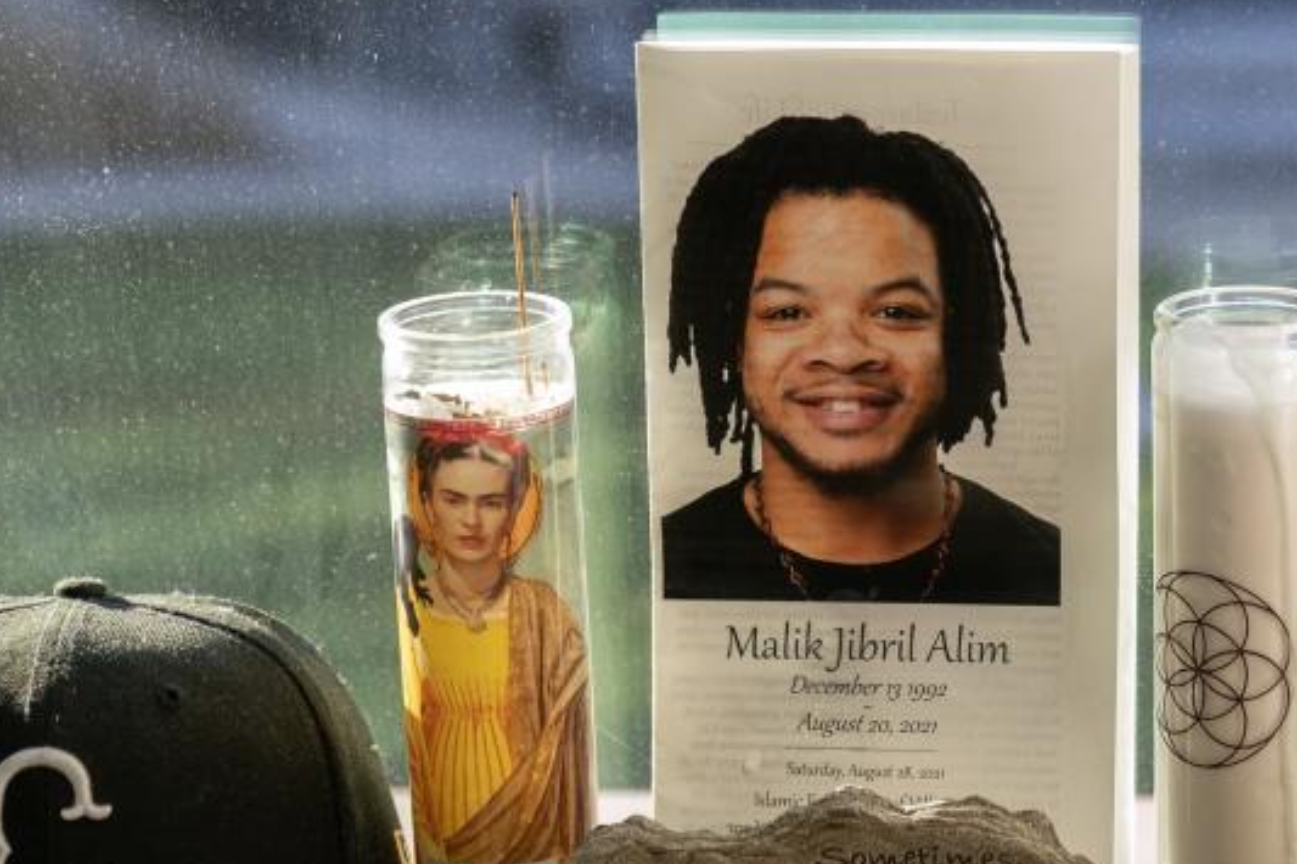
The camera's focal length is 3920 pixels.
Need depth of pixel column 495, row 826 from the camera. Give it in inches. about 46.5 in
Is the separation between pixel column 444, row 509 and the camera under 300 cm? yes
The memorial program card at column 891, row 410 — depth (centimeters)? about 121.0 cm
